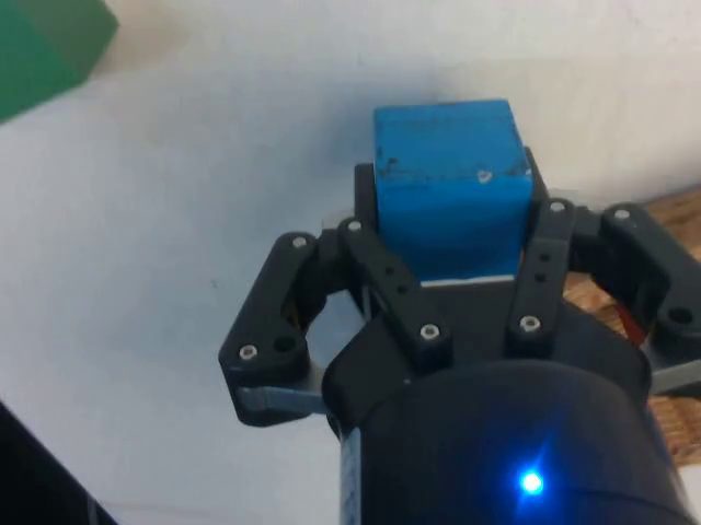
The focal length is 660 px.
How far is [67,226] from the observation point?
0.343 m

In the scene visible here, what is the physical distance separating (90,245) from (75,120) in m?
0.077

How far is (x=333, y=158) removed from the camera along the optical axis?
0.313 metres

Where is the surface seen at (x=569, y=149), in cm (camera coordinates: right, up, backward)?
(10.0, 5.8, -31.1)

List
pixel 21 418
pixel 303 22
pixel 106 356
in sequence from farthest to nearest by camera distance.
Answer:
pixel 21 418, pixel 106 356, pixel 303 22

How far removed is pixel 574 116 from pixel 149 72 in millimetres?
185

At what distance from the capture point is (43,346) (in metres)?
0.412

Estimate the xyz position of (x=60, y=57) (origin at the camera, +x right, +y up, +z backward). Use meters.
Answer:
(-0.098, 0.073, -0.226)

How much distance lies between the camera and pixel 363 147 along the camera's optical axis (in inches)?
12.16

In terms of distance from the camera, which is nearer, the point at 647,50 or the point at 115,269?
the point at 647,50

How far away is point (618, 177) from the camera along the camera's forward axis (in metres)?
0.322

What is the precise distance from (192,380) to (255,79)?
8.87 inches

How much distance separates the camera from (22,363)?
0.424 m

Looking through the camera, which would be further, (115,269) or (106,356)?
(106,356)

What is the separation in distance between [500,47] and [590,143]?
6.8 cm

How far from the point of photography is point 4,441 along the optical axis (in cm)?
49.0

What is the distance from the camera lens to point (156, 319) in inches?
15.54

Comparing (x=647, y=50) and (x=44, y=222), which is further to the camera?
(x=44, y=222)

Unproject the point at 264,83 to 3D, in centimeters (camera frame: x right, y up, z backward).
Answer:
(-3.8, 8.2, -28.6)

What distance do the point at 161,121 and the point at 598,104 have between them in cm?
19.3

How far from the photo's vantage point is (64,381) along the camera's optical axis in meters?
0.438

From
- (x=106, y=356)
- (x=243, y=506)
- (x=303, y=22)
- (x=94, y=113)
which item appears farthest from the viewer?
(x=243, y=506)

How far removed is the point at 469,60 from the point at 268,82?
0.085 m
